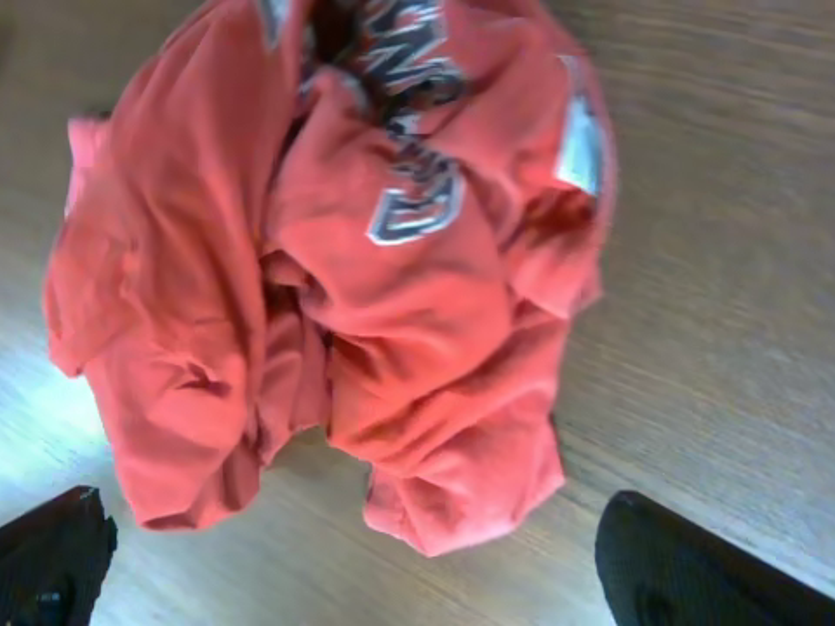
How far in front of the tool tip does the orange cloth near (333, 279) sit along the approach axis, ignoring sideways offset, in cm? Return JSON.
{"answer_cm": 11.7}
